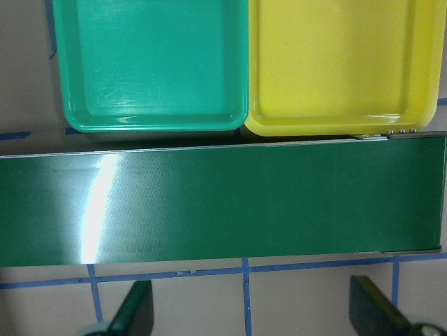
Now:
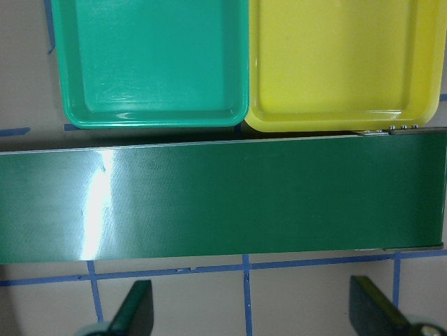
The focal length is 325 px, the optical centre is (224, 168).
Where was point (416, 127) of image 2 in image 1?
[414, 131]
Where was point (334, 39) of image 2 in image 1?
[333, 44]
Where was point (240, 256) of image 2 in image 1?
[240, 259]
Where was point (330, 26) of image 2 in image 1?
[329, 31]
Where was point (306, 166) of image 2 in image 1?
[305, 170]
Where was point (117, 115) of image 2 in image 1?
[118, 119]
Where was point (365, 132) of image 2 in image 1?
[364, 136]
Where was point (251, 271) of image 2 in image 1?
[250, 274]
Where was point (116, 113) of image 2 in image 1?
[116, 117]
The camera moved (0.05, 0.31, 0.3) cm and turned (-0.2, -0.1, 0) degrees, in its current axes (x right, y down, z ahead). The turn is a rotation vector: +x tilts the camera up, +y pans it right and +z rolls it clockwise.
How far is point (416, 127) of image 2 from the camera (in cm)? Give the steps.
Match in image 1: (414, 131)
Lens distortion: small
Without the rotation = (414, 131) rotated by (0.2, 0.1, 0) degrees = (415, 130)
Disparity in y = 130 - 127 = 3 px, too small to triangulate
Estimated depth ≈ 41.1 cm
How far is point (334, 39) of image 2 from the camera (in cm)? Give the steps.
Match in image 1: (333, 44)
Lens distortion: small
Without the rotation = (333, 44) rotated by (0.2, 0.1, 0) degrees = (334, 43)
Disparity in y = 43 - 39 = 4 px, too small to triangulate
Estimated depth ≈ 43.9 cm
